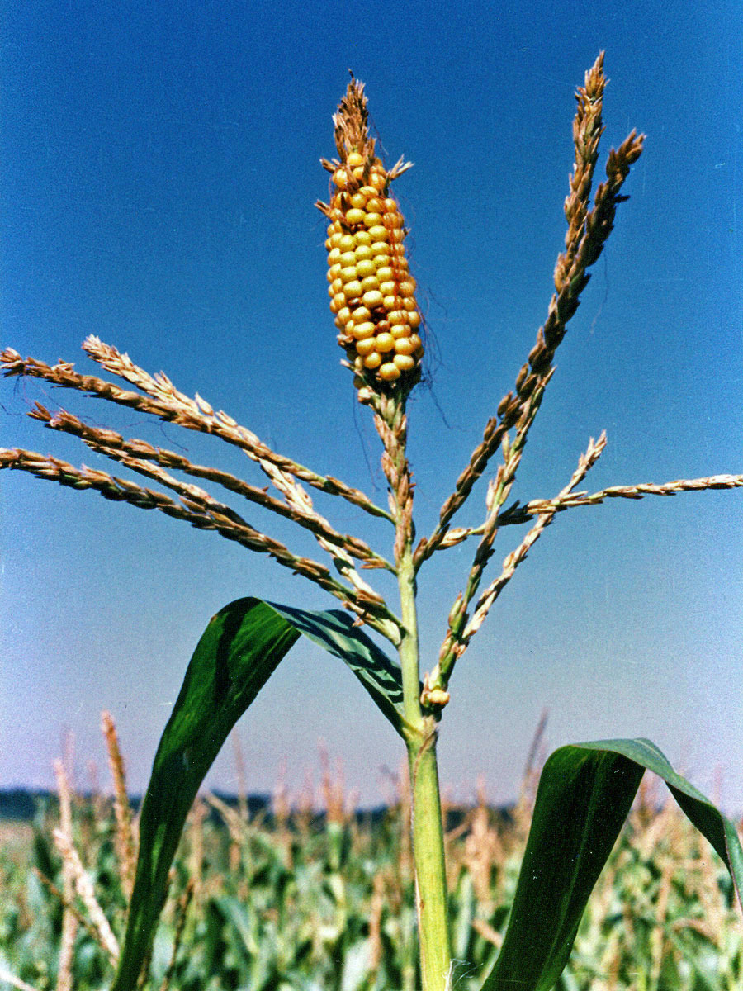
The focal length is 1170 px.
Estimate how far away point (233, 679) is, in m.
0.463
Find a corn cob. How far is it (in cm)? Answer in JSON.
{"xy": [367, 258], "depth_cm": 43.8}
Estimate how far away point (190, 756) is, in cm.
45.3
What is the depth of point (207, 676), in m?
0.457
